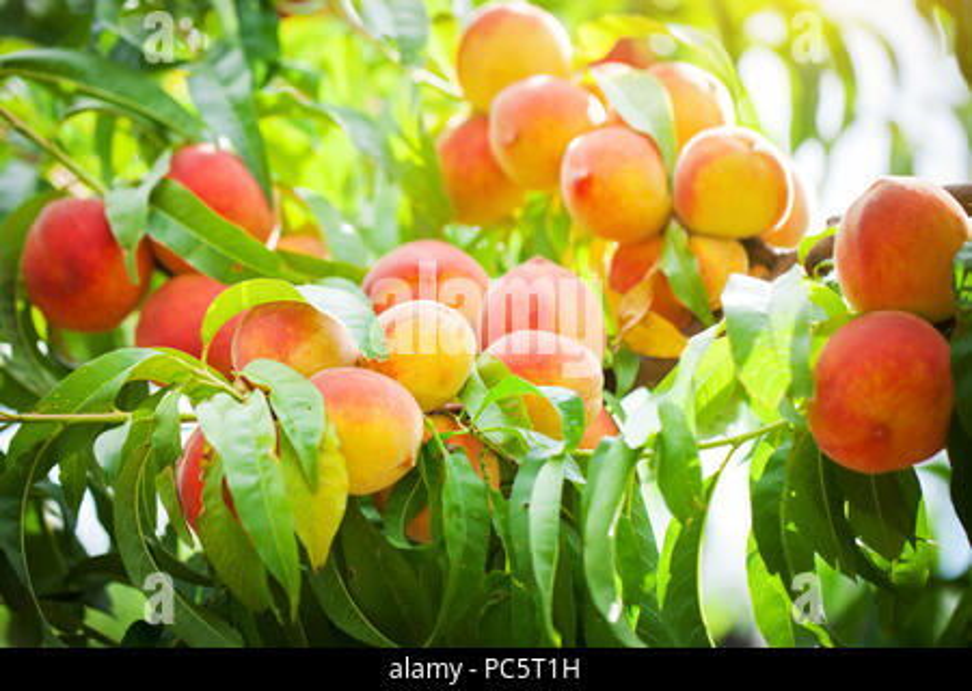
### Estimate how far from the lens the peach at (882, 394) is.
~72.6 cm

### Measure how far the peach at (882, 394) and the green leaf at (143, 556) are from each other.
~35.2 cm

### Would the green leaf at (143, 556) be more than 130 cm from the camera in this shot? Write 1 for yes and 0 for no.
0

